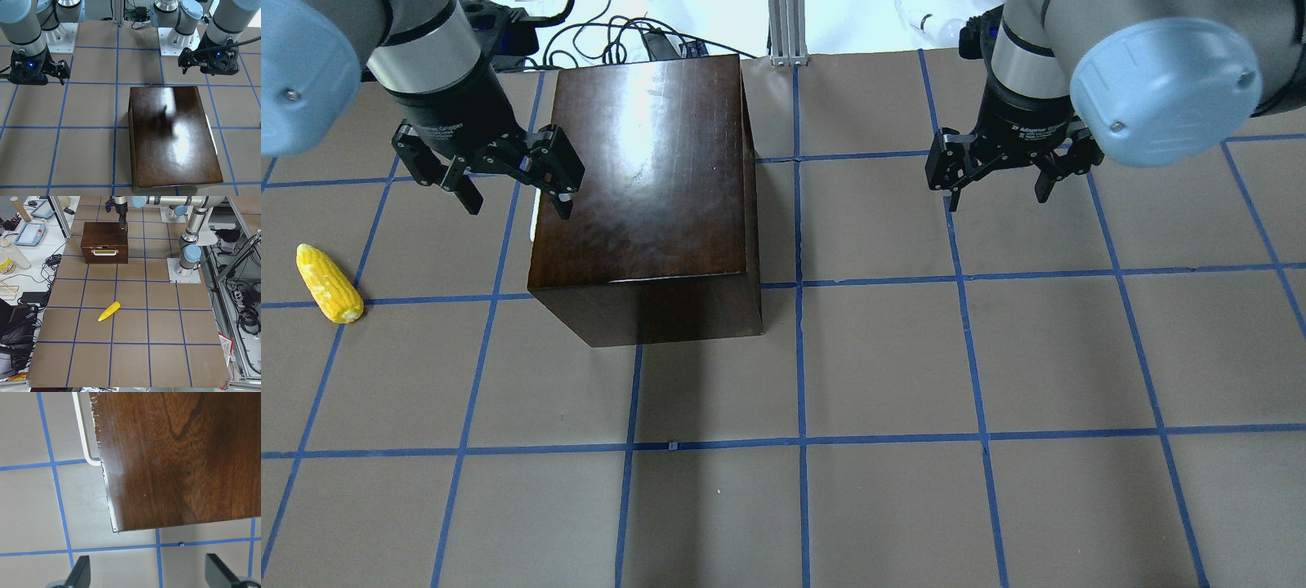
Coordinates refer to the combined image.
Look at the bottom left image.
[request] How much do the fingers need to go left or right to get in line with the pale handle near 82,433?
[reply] Left by 3.6 inches
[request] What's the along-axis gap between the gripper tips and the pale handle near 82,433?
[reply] 6.1 inches
